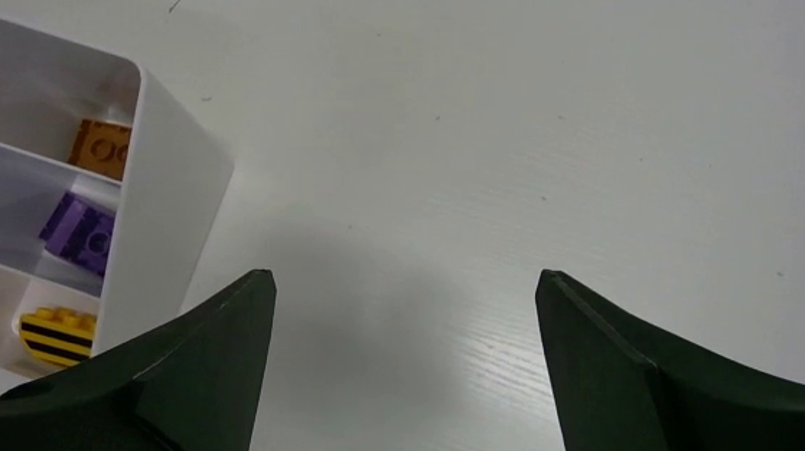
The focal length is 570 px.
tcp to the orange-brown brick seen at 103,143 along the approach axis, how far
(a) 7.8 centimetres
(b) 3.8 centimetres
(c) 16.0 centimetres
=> c
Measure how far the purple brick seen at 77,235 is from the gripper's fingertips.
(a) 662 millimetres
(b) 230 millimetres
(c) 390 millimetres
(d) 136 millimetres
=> b
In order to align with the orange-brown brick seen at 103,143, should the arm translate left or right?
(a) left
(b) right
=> a
